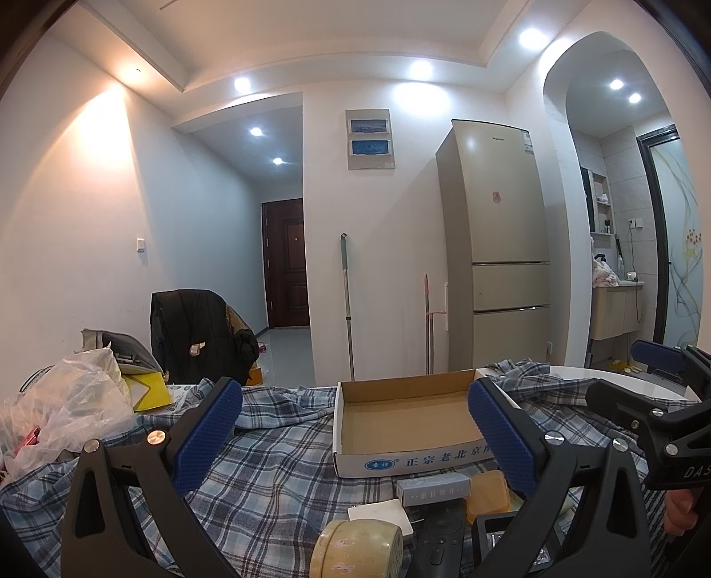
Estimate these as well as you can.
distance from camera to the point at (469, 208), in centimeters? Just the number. 126
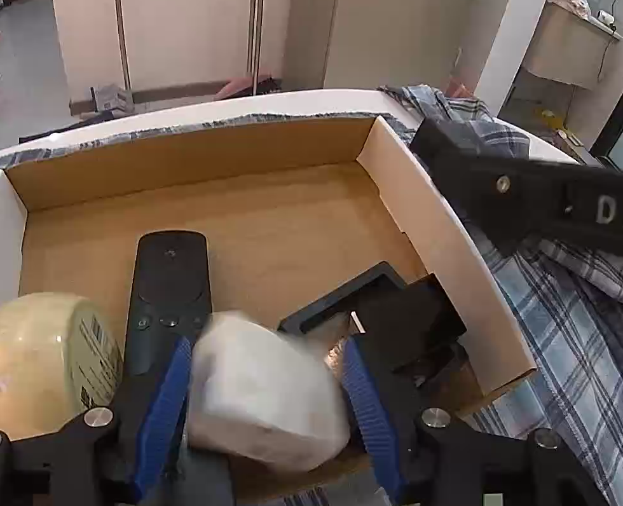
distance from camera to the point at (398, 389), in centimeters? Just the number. 9
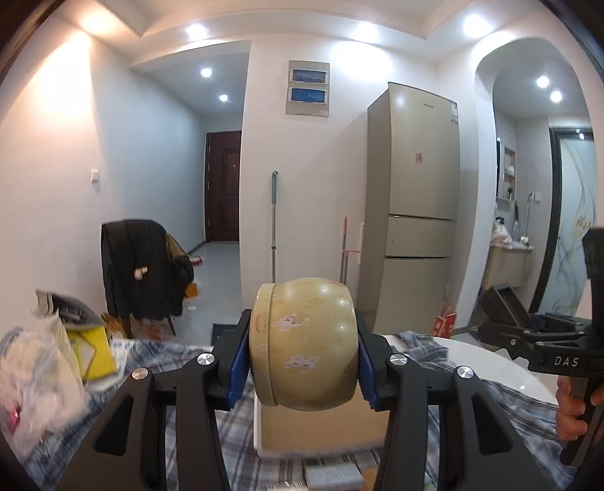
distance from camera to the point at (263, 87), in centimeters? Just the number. 142
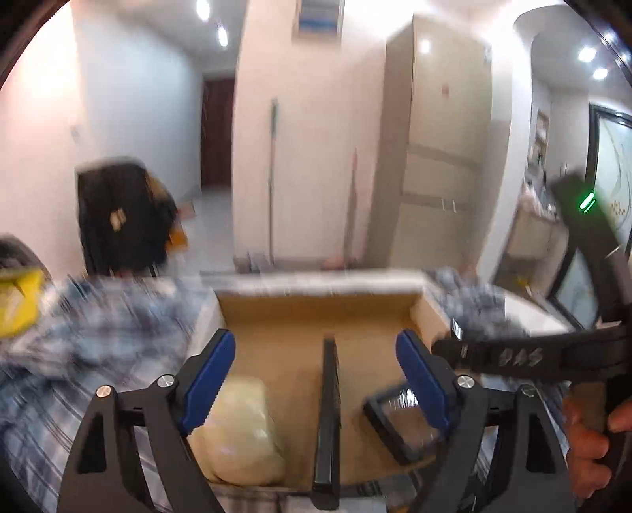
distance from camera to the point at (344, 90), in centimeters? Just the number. 123
